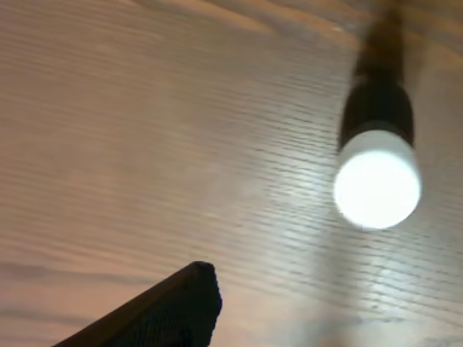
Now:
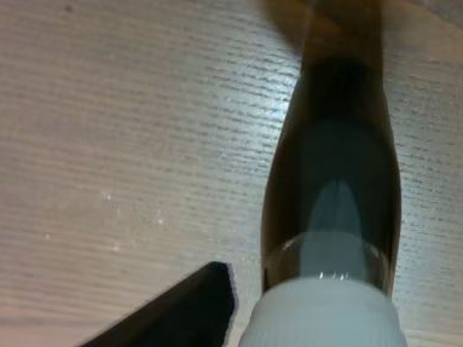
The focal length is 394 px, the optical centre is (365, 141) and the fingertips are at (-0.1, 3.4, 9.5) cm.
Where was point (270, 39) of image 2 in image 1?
[334, 59]
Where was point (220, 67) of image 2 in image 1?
[301, 77]
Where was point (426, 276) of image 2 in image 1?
[440, 244]
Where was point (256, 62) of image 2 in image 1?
[324, 74]
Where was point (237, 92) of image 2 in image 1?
[310, 94]
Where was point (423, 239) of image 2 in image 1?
[437, 211]
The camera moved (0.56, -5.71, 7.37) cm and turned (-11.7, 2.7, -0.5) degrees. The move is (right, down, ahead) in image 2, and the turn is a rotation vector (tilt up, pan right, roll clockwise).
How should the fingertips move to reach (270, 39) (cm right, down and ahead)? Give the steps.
Same point in image 1: (334, 59)
Lens distortion: small
With the camera's turn undone = (334, 59) rotated by (11.7, -2.7, 0.5) degrees = (314, -31)
Parallax in y = -31 - 39 = -70 px
Pixels from centre = -31 - 141 = -172 px
Depth = (focal length × move down - pixels from centre × move ahead) / parallax = (394 × (-5.71) - (-172) × 7.37) / (-70) = (-2249.74 - (-1267.64)) / (-70) = -982.1 / (-70) = 14.0 cm
Right of the camera = (x - centre x) × depth / focal length = (270 - 365) × 14.0 / 394 = -3.4 cm
Down from the camera = (y - centre y) × depth / focal length = (39 - 141) × 14.0 / 394 = -3.6 cm
From the fingertips = (right, down, depth) - fingertips = (-3.4, -3.6, 14.0) - (-0.1, 3.4, 9.5) = (-3.3, -7.0, 4.5) cm
Between the fingers? no
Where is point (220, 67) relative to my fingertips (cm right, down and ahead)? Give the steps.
Same point in image 1: (301, 77)
Lens distortion: small
With the camera's turn undone = (301, 77) rotated by (11.7, -2.7, 0.5) degrees = (278, -11)
Parallax in y = -11 - 67 = -78 px
Pixels from centre = -11 - 141 = -152 px
Depth = (focal length × move down - pixels from centre × move ahead) / parallax = (394 × (-5.71) - (-152) × 7.37) / (-78) = (-2249.74 - (-1120.24)) / (-78) = -1129.5 / (-78) = 14.5 cm
Right of the camera = (x - centre x) × depth / focal length = (220 - 365) × 14.5 / 394 = -5.3 cm
Down from the camera = (y - centre y) × depth / focal length = (67 - 141) × 14.5 / 394 = -2.7 cm
From the fingertips = (right, down, depth) - fingertips = (-5.3, -2.7, 14.5) - (-0.1, 3.4, 9.5) = (-5.2, -6.1, 5.0) cm
Between the fingers? no
